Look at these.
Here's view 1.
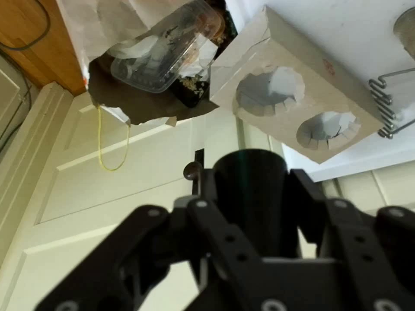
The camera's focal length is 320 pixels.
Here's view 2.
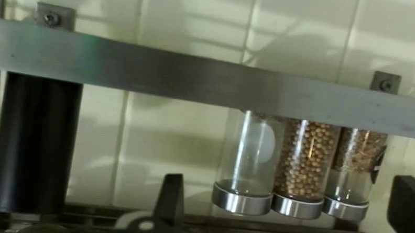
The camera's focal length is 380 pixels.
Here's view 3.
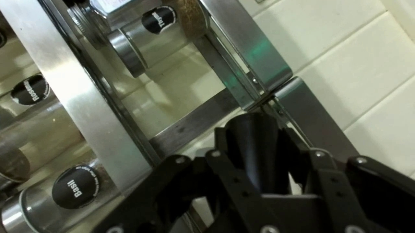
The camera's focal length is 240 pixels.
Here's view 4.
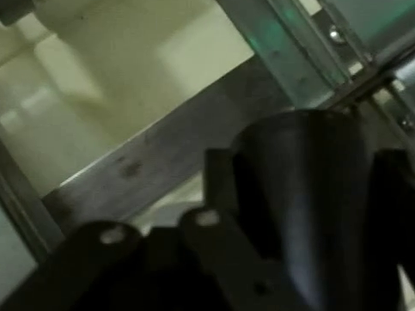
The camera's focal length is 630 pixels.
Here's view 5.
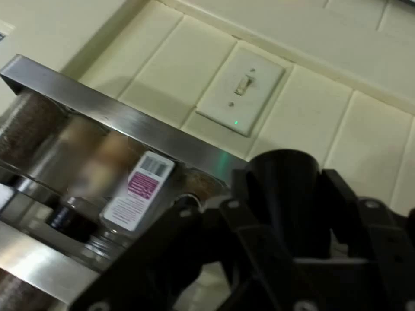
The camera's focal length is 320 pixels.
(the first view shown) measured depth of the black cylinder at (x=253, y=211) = 14.1cm
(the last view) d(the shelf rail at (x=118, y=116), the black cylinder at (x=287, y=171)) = 16.6cm
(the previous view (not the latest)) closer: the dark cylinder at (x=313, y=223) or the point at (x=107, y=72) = the dark cylinder at (x=313, y=223)
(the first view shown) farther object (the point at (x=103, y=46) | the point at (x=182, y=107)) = the point at (x=182, y=107)
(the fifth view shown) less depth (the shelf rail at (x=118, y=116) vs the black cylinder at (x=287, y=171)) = the black cylinder
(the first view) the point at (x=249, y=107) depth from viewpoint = 41.8cm
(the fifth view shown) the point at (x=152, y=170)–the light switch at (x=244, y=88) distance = 16.8cm
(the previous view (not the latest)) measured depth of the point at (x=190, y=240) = 11.9cm
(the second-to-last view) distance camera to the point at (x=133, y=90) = 24.3cm
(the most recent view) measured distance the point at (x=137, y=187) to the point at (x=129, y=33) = 23.4cm
